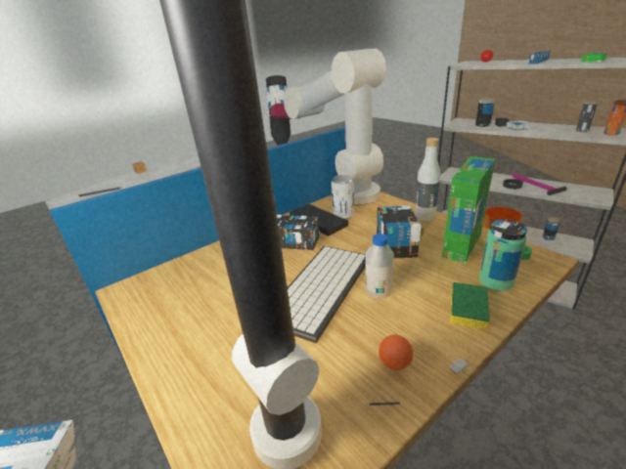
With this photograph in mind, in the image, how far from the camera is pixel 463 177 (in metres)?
0.759

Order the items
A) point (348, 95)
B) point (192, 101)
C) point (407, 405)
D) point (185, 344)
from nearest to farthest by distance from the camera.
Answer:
1. point (192, 101)
2. point (407, 405)
3. point (185, 344)
4. point (348, 95)

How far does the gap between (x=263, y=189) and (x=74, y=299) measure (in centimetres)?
263.9

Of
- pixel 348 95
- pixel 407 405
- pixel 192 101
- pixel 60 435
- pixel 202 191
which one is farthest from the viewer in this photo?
pixel 348 95

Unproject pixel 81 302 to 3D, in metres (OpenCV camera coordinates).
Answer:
(-1.540, 0.453, 2.338)

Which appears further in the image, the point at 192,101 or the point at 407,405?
the point at 407,405

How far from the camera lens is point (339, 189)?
1026 mm

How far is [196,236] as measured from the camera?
0.965m

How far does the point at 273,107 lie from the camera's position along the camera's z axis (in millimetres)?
1383

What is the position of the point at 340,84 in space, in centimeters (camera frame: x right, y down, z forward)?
(8.0, -43.3, 101.3)

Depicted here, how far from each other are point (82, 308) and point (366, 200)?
2106 millimetres

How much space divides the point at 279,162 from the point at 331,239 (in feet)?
0.941

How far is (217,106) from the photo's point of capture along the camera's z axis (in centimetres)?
25.5

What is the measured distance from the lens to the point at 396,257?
872 mm

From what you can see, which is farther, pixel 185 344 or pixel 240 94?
pixel 185 344

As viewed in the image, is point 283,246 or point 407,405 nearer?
point 407,405

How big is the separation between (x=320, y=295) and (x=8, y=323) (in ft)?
8.037

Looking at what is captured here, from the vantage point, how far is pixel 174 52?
246mm

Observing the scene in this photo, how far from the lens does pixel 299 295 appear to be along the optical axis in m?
0.751

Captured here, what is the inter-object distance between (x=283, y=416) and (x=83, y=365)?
1.906m

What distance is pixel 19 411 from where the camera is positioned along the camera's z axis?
165.0 centimetres

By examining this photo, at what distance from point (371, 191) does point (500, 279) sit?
1.732ft

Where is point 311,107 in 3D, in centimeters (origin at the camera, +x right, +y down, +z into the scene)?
(-0.5, -45.2, 125.2)
